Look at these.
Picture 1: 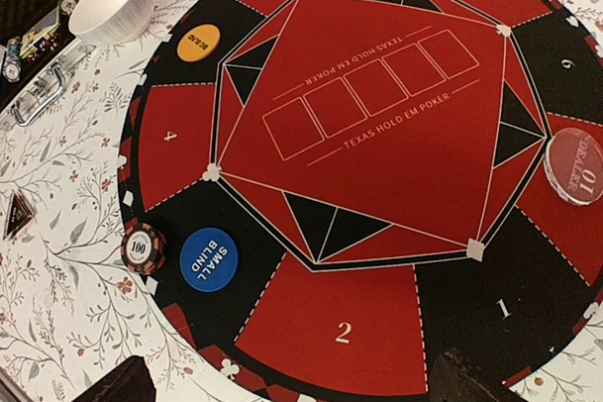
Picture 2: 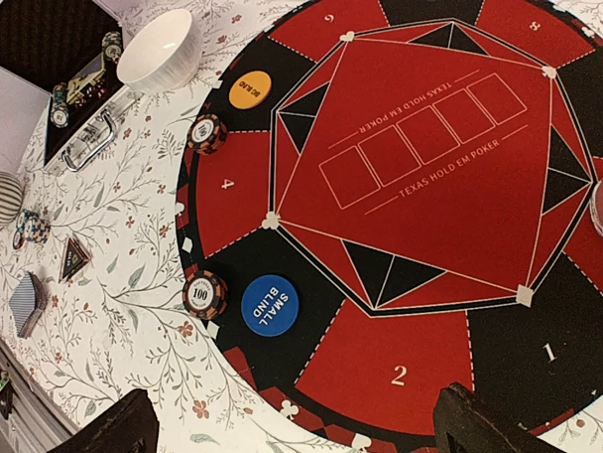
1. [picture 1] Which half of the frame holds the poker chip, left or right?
left
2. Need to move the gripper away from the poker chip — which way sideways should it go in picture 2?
right
